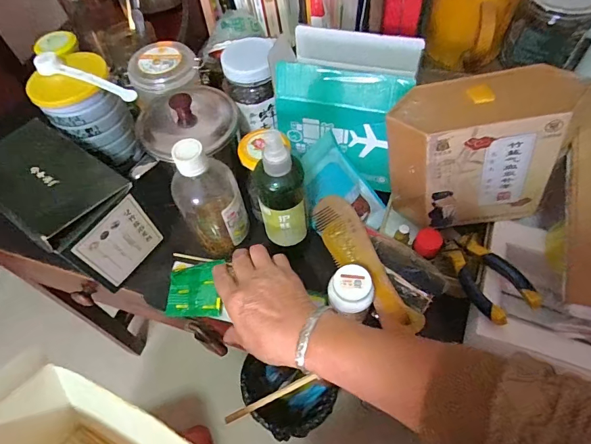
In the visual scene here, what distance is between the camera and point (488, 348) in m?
0.41

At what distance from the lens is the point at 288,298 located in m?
0.37

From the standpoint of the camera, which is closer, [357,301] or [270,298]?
[270,298]

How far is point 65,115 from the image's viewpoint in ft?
1.72

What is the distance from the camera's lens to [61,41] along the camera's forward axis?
0.60 metres

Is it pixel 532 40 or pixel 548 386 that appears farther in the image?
pixel 532 40

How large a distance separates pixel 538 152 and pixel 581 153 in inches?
2.52

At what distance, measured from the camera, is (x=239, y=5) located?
0.62m

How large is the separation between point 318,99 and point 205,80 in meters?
0.18

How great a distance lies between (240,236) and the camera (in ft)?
1.66

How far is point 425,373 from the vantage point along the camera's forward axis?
29.6cm

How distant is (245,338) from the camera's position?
1.222 feet

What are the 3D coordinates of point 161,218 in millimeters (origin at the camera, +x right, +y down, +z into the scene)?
(-186, -5, 555)

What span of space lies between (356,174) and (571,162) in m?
0.24

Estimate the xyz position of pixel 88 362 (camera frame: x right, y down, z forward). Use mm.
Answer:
(-664, 451, 1285)

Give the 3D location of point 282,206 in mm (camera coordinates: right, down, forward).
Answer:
(-14, -16, 410)

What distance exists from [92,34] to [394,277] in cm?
61.8

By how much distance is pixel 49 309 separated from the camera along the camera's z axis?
4.102 ft

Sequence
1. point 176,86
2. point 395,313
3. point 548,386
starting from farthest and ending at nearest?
1. point 176,86
2. point 395,313
3. point 548,386

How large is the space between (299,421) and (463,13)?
0.94 metres

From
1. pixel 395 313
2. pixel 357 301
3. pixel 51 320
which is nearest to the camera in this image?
pixel 357 301

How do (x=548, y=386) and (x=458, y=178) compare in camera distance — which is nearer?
(x=548, y=386)

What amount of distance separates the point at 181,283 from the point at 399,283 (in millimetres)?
269
